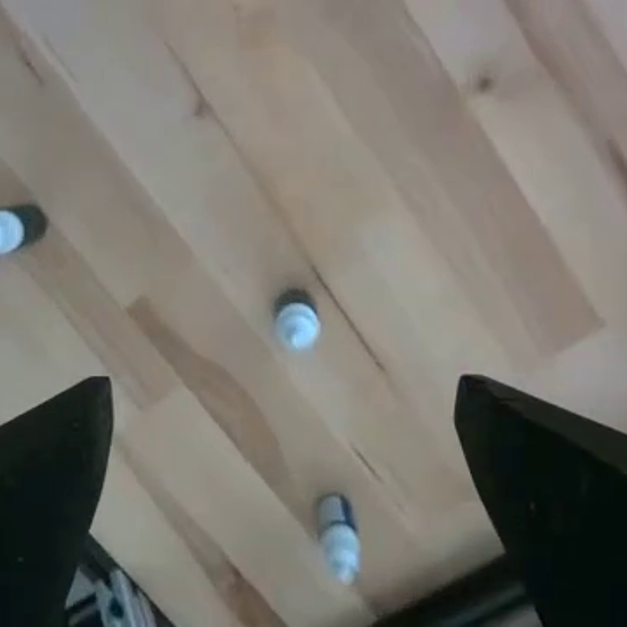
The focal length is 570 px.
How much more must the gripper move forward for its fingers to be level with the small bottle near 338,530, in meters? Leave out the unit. 0.117
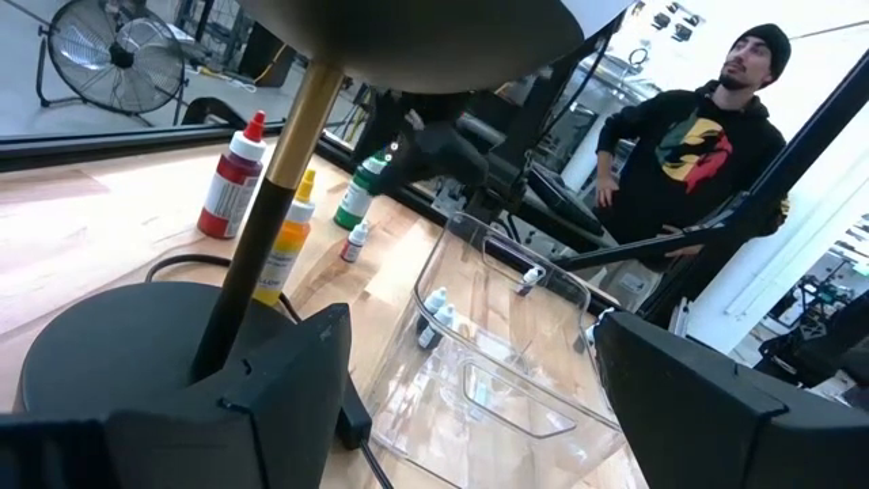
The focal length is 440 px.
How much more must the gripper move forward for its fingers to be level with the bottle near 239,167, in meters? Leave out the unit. 0.296
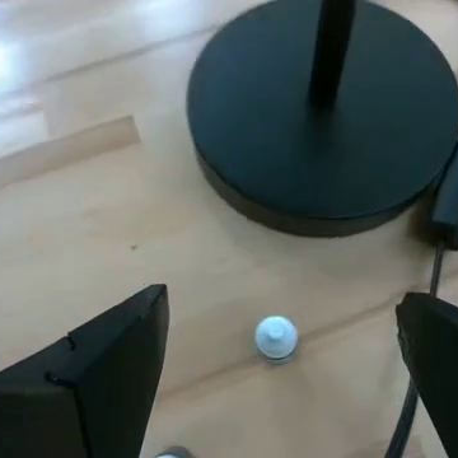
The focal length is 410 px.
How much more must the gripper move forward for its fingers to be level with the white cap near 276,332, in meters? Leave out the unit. 0.060
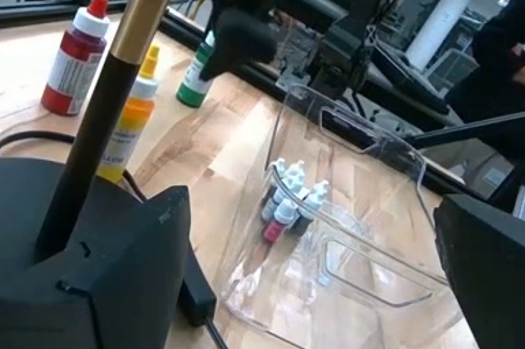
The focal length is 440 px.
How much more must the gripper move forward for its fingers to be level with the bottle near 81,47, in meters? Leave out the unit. 0.297
